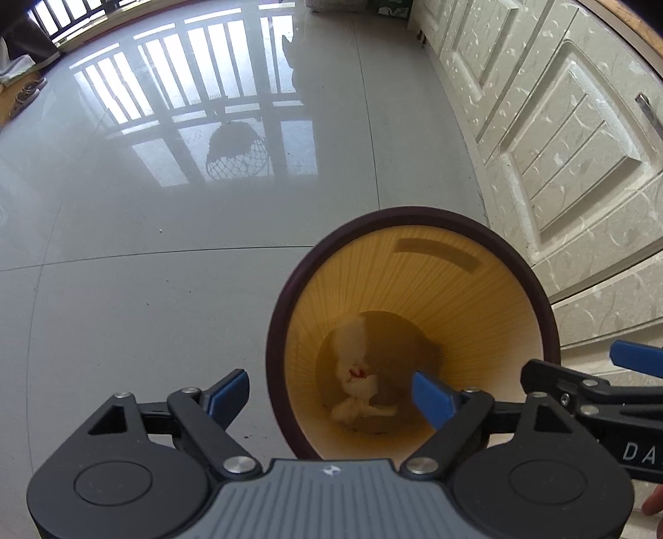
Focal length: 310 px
Of pixel (487, 294) and pixel (299, 61), the more distant from the viewpoint is pixel (299, 61).
From the lens, the glossy grey tiled floor near (166, 232) is about 53.6 cm away.
Of the round wastebasket near (414, 257) and pixel (129, 430), the one in front from the camera's view is pixel (129, 430).
The distance from the camera to pixel (510, 384) is 27.2 cm.
Measured in 3D, the distance from the glossy grey tiled floor near (166, 232) to the round wastebasket near (414, 257) is 47.6 cm.
